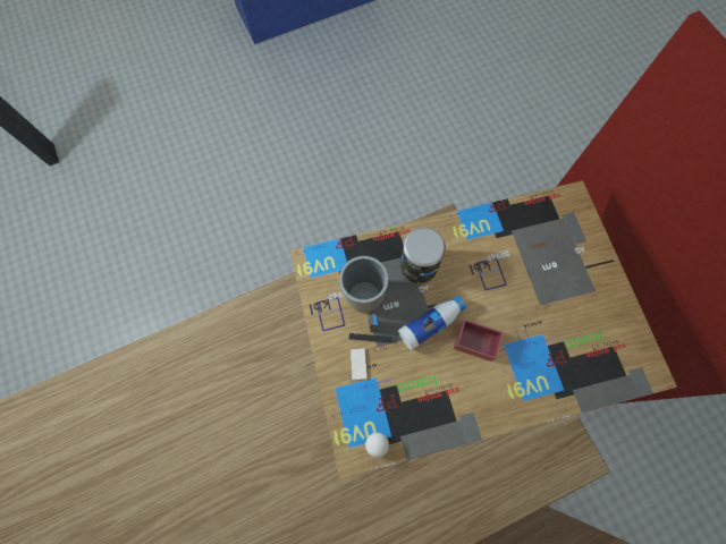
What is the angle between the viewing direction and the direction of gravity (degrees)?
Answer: 18°
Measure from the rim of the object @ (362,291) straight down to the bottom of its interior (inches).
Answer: 4 inches
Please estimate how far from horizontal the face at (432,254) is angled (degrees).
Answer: 1°
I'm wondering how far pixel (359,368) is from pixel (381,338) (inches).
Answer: 3 inches
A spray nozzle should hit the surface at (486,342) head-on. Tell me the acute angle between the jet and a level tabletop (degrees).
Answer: 90°
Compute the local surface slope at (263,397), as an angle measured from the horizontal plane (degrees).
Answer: 0°
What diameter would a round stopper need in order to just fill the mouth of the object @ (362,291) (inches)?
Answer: 3 inches
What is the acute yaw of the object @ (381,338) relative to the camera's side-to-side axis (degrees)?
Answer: 5°
